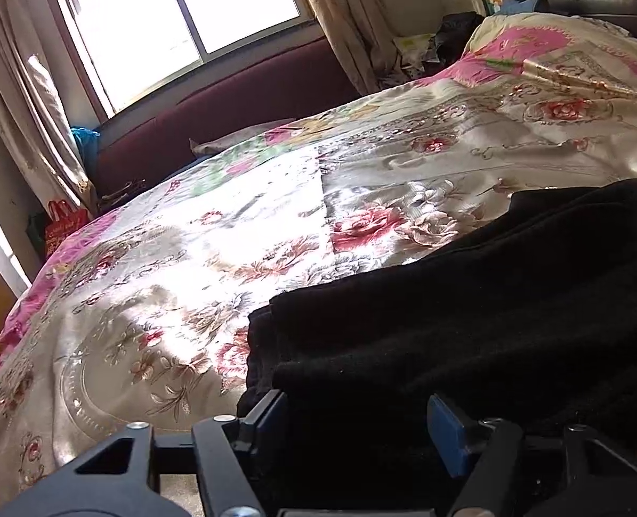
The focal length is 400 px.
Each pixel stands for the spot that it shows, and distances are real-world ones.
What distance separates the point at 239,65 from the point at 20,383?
83.48 inches

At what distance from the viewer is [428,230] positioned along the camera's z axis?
410 millimetres

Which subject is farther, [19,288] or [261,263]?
[19,288]

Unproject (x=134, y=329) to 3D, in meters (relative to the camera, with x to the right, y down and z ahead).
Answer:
(-0.224, 0.079, 0.441)

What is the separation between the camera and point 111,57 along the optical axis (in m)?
2.06

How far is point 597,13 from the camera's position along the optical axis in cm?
82.2

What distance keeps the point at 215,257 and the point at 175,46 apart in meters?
2.19

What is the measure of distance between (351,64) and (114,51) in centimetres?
149.1

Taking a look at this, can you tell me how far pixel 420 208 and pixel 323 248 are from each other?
123 mm

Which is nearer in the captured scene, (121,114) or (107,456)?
(107,456)

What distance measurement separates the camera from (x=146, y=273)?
1.958ft

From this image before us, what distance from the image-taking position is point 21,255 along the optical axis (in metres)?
2.00

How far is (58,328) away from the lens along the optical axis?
525mm

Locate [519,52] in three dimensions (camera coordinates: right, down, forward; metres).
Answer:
(0.469, -0.521, 0.790)

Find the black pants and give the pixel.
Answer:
(513,311)

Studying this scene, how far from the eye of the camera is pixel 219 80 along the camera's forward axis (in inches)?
84.75

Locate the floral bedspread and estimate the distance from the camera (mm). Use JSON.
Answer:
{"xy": [166, 284], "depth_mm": 535}

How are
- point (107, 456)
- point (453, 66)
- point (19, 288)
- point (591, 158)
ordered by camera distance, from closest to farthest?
point (107, 456) → point (591, 158) → point (453, 66) → point (19, 288)

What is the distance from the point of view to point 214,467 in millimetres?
74
